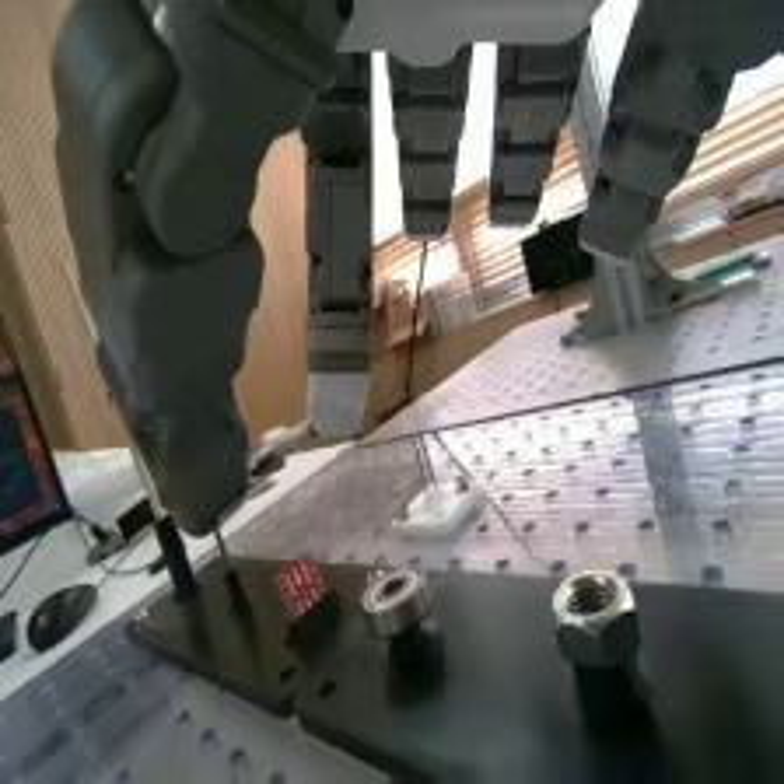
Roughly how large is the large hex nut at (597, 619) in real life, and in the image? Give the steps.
Physical span ≈ 1.7 cm
Edge pixels: (559, 624), (635, 615)
Span in pixels = sqrt((635 - 559)^2 + (624 - 615)^2) = 77 px
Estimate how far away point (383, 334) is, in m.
3.54
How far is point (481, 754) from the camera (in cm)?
11.6
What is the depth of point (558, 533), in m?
0.20
